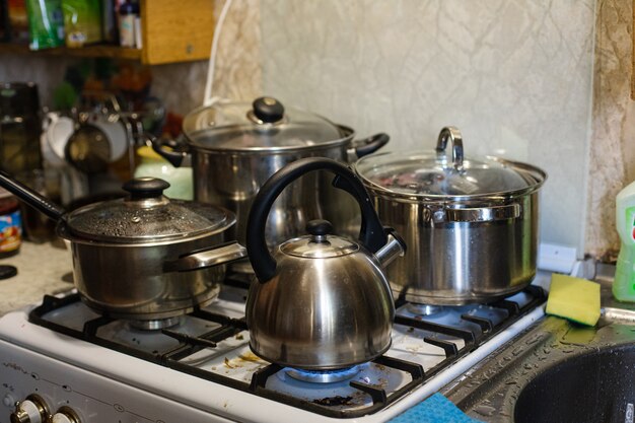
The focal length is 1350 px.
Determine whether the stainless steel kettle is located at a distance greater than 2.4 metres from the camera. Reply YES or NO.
NO
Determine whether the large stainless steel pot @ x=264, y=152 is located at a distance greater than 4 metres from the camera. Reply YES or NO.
NO
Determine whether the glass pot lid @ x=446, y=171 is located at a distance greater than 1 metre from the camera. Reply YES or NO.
YES
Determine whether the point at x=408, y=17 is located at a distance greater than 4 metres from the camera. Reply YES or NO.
NO
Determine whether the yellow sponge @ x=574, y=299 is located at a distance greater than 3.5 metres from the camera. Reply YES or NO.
NO
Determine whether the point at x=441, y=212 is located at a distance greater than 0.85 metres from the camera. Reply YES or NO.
YES
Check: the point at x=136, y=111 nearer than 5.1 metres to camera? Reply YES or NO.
YES
